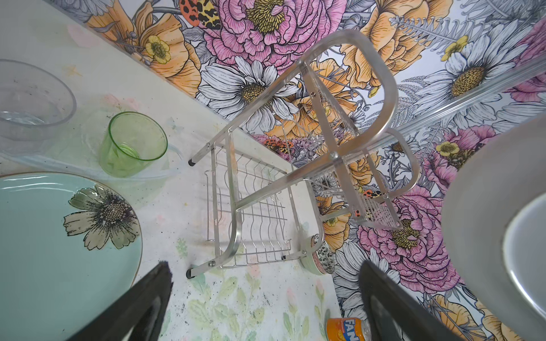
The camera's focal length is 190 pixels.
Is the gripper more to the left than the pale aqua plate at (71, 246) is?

nope

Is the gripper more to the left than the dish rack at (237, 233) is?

nope

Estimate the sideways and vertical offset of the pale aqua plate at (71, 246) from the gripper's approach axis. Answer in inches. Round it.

10 inches to the left, then 5 inches down

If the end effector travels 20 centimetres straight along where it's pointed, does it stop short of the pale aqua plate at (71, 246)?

nope

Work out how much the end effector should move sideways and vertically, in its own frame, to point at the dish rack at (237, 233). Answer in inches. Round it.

2 inches to the left, then 5 inches down

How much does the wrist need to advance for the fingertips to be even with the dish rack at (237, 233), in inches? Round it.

6 inches

